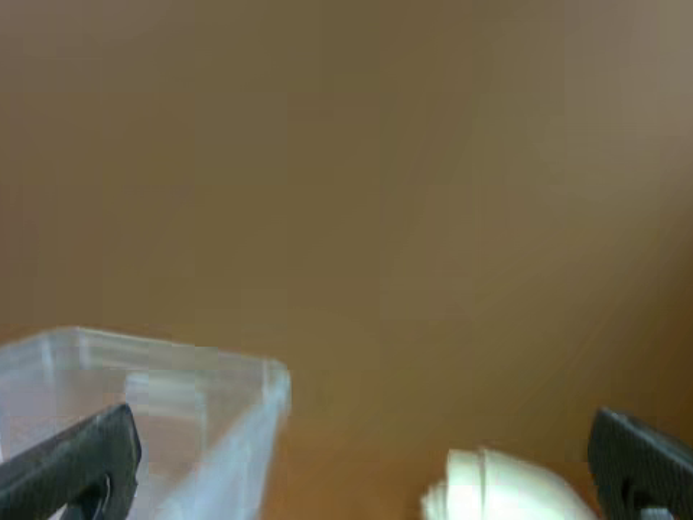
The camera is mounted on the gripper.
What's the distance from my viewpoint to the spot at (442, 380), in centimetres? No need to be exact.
61 centimetres
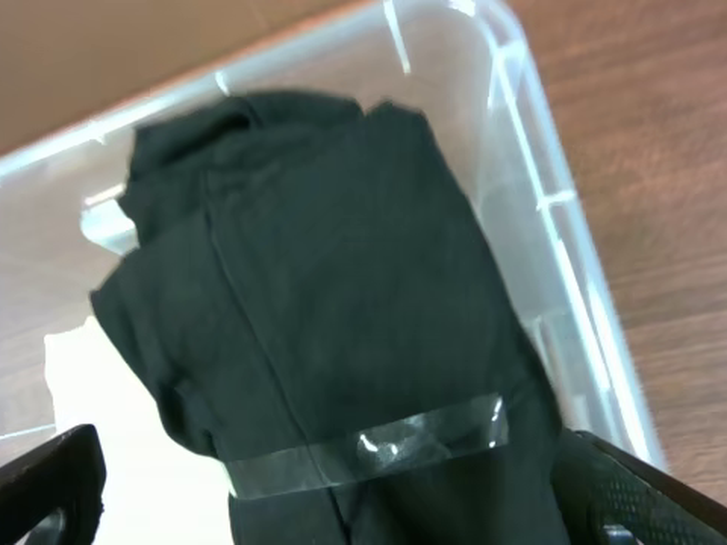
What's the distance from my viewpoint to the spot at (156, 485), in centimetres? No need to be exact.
28 centimetres
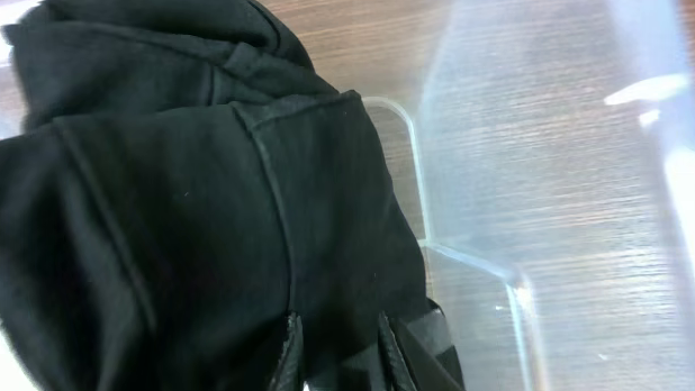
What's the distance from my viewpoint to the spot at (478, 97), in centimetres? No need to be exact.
18 centimetres
